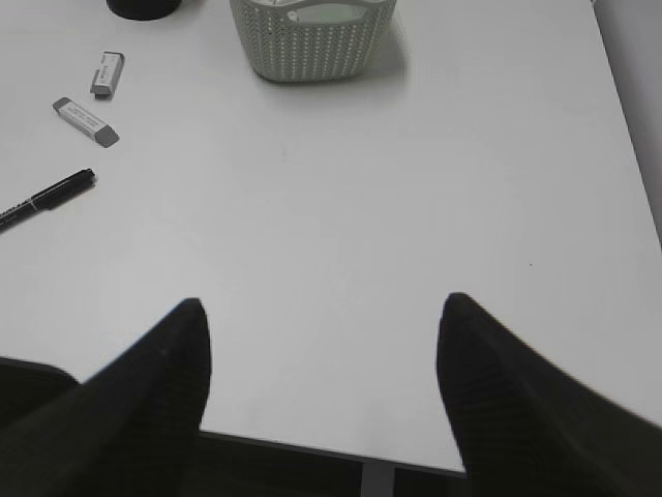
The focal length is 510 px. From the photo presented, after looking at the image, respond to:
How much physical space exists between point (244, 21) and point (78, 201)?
0.674 feet

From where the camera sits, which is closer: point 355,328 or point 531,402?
point 531,402

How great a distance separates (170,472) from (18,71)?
0.491 m

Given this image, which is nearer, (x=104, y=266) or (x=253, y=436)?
(x=253, y=436)

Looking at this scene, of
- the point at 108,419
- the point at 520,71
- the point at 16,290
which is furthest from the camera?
the point at 520,71

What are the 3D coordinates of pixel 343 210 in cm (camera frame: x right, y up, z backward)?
(0.9, 1.5, -41.2)

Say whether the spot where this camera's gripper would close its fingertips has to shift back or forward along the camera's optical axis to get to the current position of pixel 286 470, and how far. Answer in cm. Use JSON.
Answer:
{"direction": "forward", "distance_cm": 19.2}

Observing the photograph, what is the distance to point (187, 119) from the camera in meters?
0.453

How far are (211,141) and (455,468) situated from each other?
31.4 centimetres

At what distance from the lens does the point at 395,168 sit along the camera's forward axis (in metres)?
0.443

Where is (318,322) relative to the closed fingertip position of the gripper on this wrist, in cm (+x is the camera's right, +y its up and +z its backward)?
(-1.0, -4.0, -23.5)

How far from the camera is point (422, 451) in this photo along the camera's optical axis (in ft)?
1.033

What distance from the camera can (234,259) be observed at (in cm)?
37.7

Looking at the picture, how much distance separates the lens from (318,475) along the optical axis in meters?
0.315

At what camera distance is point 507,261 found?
399 millimetres

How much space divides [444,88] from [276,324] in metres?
0.298

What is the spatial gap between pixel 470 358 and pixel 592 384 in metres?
0.301

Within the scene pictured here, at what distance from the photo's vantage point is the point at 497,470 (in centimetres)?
9.0

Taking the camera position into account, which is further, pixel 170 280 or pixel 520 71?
pixel 520 71

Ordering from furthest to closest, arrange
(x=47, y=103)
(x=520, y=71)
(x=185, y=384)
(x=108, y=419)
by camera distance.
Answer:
(x=520, y=71) → (x=47, y=103) → (x=185, y=384) → (x=108, y=419)

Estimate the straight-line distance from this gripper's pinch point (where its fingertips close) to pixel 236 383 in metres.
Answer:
0.227

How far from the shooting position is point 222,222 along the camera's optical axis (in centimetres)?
39.5

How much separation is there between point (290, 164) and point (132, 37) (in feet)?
0.731

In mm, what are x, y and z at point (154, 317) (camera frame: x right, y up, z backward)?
(-122, -60, -347)

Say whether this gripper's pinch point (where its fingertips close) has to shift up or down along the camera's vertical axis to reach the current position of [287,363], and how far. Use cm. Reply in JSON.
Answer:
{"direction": "down", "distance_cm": 6.4}

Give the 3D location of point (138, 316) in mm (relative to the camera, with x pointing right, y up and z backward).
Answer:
(-133, -59, -347)

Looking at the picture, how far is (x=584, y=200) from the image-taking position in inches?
17.35
